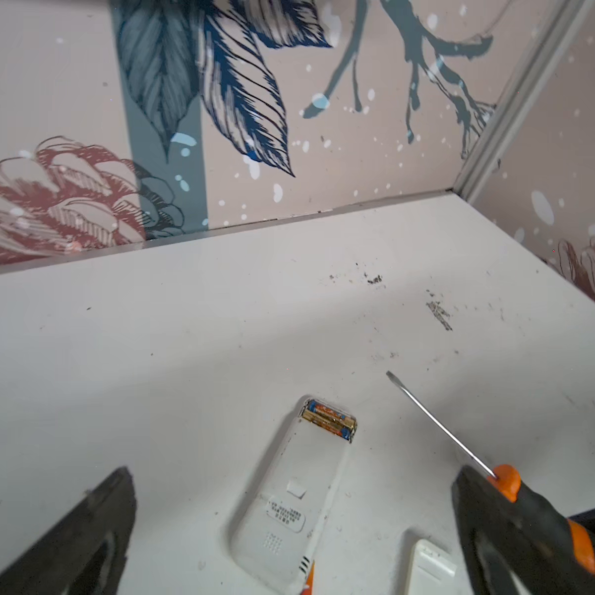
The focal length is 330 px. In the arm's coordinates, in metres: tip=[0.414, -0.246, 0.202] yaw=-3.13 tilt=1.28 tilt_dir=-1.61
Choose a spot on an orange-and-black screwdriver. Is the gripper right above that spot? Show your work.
Orange-and-black screwdriver: at (572, 538)
Spot straight below the gripper: (241, 588)
Error right in the picture ≈ 0.148 m
Error up in the picture ≈ 0.004 m
Picture right, in the arm's axes = (cos(yaw), sin(yaw)) = (cos(-3.13), sin(-3.13)) = (-1.000, -0.012)
Picture up, in the arm's axes = (-sin(yaw), cos(yaw)) = (0.012, -1.000)
Move = error right × picture right + error up × picture up = 0.148 × (-1.000, -0.012) + 0.004 × (0.012, -1.000) = (-0.148, -0.006) m
Target = tip + move = (0.414, -0.246) + (-0.148, -0.006) = (0.266, -0.252) m
Length of the move = √((-0.148)² + (-0.006)²) = 0.148 m
Lined up (within 0.02 m)? 0.148 ≥ 0.02, so no
